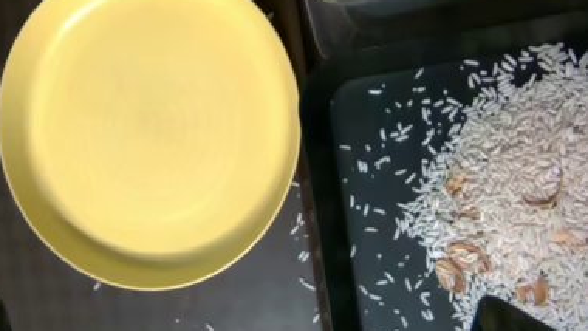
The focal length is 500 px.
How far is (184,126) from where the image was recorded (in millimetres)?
281

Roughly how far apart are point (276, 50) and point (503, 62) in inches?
4.36

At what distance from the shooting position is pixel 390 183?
268 millimetres

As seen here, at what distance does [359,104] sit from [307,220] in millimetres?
68

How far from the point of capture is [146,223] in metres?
0.291

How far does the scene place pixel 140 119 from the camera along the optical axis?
0.286 m

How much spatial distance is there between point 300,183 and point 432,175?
0.067m

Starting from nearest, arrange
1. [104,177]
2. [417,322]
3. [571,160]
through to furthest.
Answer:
[571,160]
[417,322]
[104,177]

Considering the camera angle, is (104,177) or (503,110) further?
(104,177)

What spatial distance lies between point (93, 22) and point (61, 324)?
0.633ft

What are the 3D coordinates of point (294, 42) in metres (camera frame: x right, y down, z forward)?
(0.000, -0.066, 0.269)

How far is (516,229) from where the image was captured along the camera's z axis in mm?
254

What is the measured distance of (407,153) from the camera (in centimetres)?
26.6

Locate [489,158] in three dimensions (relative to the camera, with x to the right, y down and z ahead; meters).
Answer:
(0.094, -0.004, 0.255)

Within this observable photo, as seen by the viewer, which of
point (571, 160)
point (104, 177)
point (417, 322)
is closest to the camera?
point (571, 160)

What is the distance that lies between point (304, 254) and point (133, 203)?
0.104 m

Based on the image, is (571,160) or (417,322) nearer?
(571,160)

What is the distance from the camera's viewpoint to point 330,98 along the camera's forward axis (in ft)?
0.884

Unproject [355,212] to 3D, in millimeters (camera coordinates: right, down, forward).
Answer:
(32, 25, 273)

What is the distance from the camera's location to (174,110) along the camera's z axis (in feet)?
0.925

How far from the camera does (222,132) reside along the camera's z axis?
277 millimetres

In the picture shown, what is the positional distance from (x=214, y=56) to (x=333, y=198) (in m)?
0.101

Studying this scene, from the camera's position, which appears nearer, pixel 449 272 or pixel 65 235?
pixel 449 272
